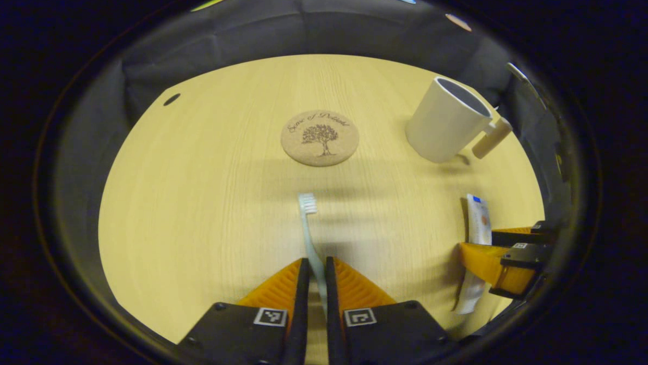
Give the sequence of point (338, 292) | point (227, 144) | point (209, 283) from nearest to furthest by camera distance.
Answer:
point (338, 292), point (209, 283), point (227, 144)

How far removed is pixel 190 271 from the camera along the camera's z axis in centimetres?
12.1

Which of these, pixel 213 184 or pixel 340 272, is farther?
pixel 213 184

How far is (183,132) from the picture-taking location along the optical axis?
0.18 metres

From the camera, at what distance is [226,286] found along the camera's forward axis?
12.2 cm

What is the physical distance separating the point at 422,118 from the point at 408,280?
0.19 m

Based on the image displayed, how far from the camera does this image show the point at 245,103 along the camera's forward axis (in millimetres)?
202

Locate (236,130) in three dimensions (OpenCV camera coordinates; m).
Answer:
(-0.104, -0.073, 0.182)

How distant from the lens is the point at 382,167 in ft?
0.57

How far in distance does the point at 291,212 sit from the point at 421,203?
0.13 metres

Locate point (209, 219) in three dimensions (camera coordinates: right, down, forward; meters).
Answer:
(-0.114, 0.041, 0.143)

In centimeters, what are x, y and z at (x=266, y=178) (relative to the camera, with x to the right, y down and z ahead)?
(-5.5, -0.5, 16.2)

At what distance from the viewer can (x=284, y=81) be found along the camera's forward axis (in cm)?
22.0

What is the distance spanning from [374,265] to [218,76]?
16.56 inches

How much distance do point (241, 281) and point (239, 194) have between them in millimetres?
98

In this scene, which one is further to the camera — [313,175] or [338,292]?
[313,175]

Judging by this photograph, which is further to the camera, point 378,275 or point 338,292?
point 378,275

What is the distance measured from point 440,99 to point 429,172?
0.312 feet

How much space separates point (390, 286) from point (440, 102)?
206mm

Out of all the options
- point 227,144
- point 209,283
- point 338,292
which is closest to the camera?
point 338,292

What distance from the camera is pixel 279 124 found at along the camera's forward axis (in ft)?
0.61

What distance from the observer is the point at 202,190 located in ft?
0.50

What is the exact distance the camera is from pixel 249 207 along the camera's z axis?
5.96 inches
